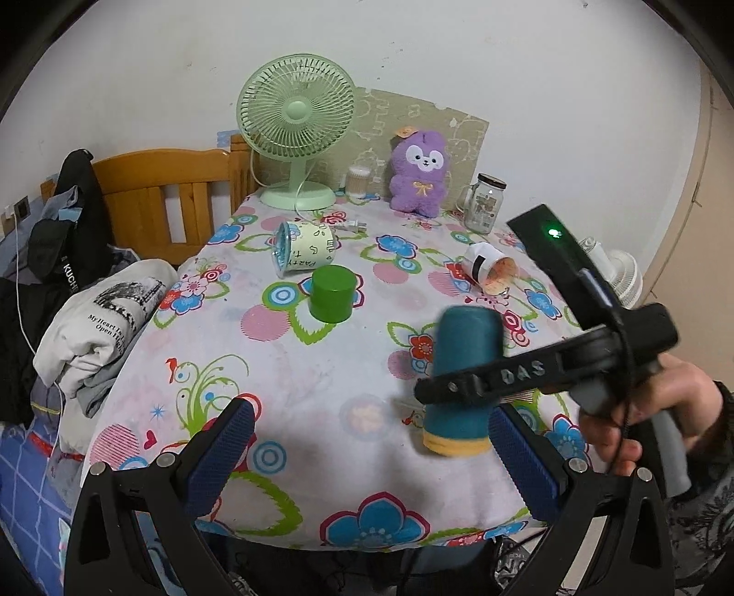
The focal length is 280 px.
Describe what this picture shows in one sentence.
A hand-held gripper device is being used over a table with a flowery cover, with cups, a fan and a plush toy on it.
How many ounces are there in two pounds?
There are 32 ounces in two pounds.
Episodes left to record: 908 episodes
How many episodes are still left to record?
908 episodes
Tell me the distance between the camera and the point near column 305, row 248. Use a full sentence.
The point near column 305, row 248 lies at roughly 33.9 cm from the camera.
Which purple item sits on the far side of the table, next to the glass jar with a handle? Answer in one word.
Plush
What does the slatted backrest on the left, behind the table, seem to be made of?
Wood
